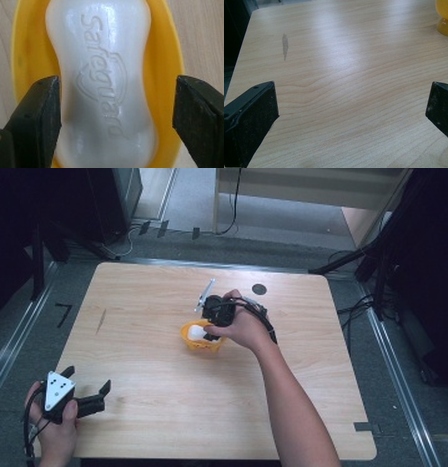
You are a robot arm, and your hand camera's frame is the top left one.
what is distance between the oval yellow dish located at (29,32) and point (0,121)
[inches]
About 3.1 in.
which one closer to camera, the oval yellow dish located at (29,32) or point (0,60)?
The oval yellow dish located at (29,32).
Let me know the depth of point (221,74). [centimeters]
About 17.0 cm.
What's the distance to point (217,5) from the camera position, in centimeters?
About 17.0 cm.
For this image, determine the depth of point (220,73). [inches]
About 6.7 in.
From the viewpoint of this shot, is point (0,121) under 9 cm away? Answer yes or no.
No.
